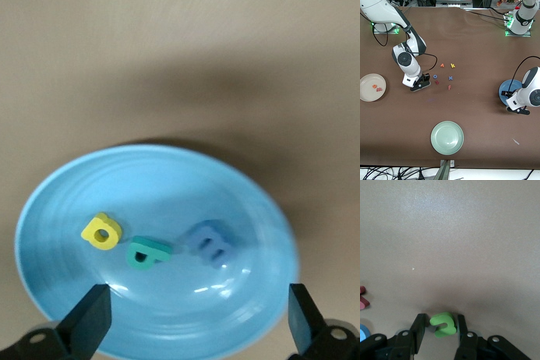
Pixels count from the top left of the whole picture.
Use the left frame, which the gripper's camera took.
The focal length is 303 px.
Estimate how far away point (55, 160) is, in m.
0.210
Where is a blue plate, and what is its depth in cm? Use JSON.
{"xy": [62, 297], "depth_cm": 23.8}
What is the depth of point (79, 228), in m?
0.224
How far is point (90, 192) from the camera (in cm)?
21.1
